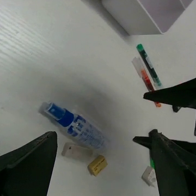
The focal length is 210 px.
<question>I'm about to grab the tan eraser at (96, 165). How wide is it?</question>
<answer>0.026 metres</answer>
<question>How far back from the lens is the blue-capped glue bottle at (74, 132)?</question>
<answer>0.318 metres</answer>
